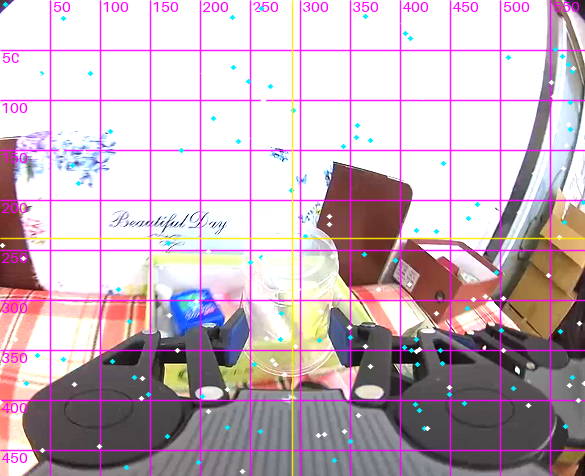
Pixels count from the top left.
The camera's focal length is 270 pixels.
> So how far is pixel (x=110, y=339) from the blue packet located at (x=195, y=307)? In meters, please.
approx. 0.15 m
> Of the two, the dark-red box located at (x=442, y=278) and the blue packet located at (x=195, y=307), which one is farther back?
the dark-red box
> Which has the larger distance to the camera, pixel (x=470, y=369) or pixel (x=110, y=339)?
pixel (x=110, y=339)
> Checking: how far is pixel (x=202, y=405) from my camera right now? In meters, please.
approx. 0.06 m
